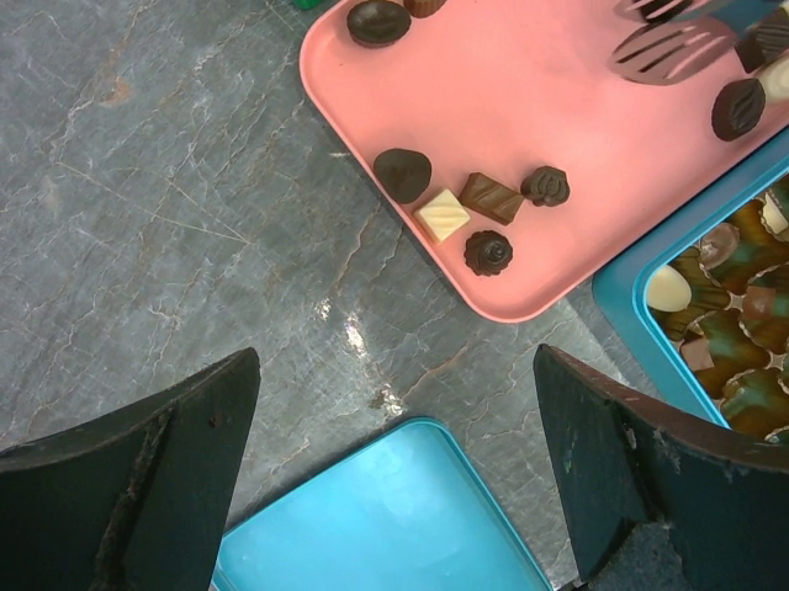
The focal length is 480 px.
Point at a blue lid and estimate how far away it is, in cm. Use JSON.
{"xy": [398, 517], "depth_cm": 32.3}
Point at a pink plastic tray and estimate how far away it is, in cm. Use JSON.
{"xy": [499, 89], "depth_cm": 29.7}
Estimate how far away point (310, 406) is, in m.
0.317
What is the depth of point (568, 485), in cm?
11.9
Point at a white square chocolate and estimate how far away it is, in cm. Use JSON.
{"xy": [441, 216], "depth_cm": 28.8}
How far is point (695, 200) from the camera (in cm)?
29.4
